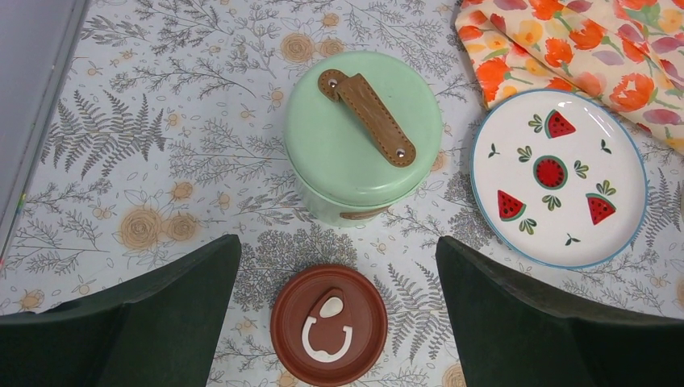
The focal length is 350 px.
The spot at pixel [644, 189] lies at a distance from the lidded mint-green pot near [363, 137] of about 0.367 metres.
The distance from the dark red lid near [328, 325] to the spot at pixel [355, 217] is 0.112 metres.
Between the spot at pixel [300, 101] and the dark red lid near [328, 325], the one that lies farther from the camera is the dark red lid near [328, 325].
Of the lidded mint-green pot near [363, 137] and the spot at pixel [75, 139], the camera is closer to the lidded mint-green pot near [363, 137].
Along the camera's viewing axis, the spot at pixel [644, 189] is 0.386 metres out.
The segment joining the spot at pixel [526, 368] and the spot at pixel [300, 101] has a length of 0.191 metres.
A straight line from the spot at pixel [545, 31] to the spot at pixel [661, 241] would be 0.277 metres long.
